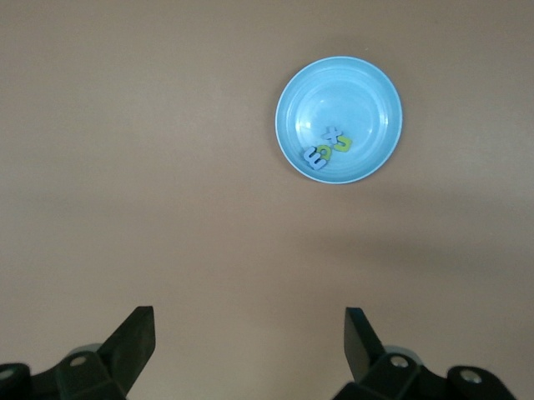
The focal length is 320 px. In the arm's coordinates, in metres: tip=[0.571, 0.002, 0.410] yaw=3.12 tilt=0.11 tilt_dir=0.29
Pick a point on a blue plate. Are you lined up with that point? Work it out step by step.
Blue plate: at (338, 110)
Where the gripper would land: (287, 210)
Offset right in the image ≈ 0.085 m
Offset up in the image ≈ 0.168 m
Image right, in the arm's axes = (cos(yaw), sin(yaw)) = (cos(3.12), sin(3.12)) = (-1.000, 0.022)
Image up, in the arm's axes = (-sin(yaw), cos(yaw)) = (-0.022, -1.000)
Move = offset right × image right + offset up × image up = 0.085 × (-1.000, 0.022) + 0.168 × (-0.022, -1.000) = (-0.089, -0.166) m
New position = tip + move = (0.571, 0.002) + (-0.089, -0.166) = (0.482, -0.164) m
Distance to move = √((-0.089)² + (-0.166)²) = 0.188 m
Lined up (within 0.02 m)? 0.188 ≥ 0.02, so no
